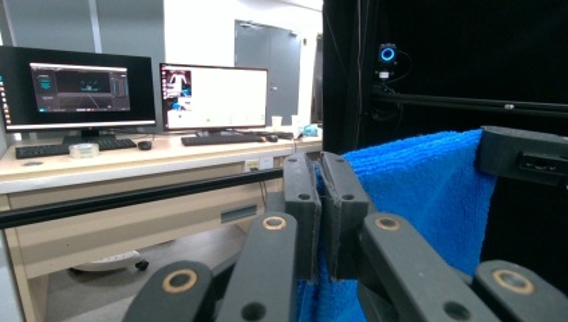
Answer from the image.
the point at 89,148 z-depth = 46.5 inches.
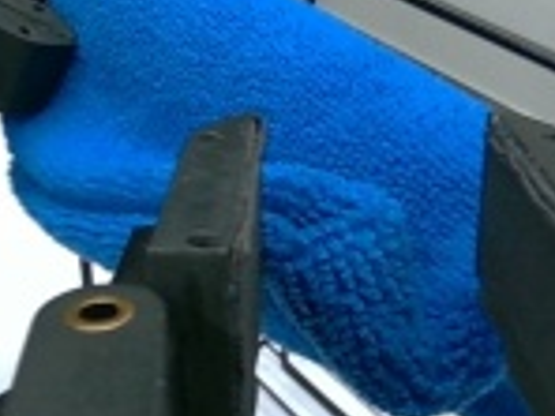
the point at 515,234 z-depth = 3.8 inches.
